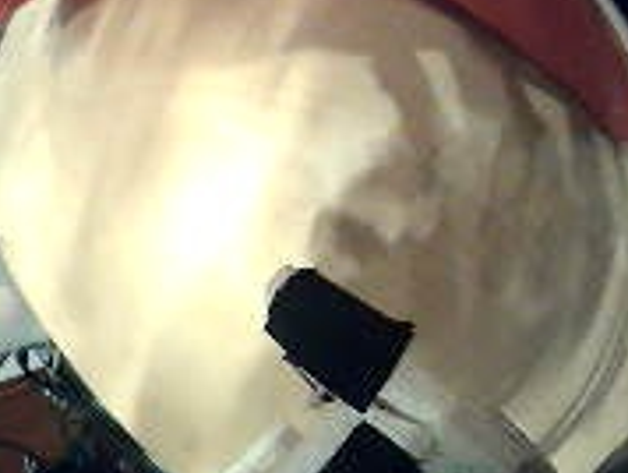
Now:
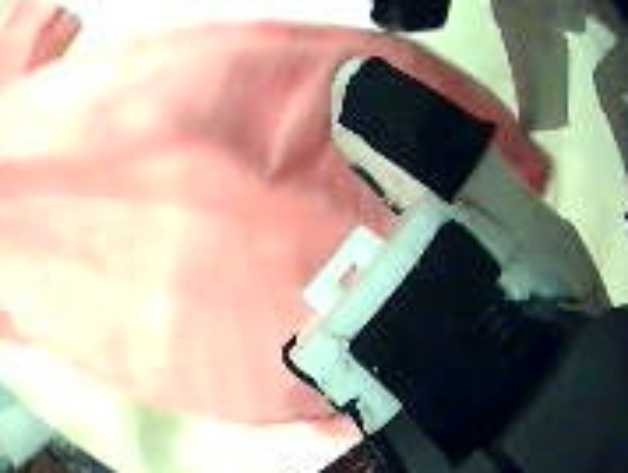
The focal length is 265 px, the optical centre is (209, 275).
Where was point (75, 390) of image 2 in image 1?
[91, 247]
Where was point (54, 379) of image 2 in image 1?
[69, 235]
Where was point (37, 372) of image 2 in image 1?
[50, 228]
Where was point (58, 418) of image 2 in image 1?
[51, 302]
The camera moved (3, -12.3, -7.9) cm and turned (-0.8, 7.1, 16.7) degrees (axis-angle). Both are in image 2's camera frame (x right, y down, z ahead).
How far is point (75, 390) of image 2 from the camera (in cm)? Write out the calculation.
Match in image 1: (91, 247)
Lens distortion: too large to triangulate
Depth ≈ 26.6 cm
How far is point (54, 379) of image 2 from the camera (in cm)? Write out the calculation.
Match in image 1: (69, 235)
Lens distortion: too large to triangulate
Depth ≈ 27.9 cm
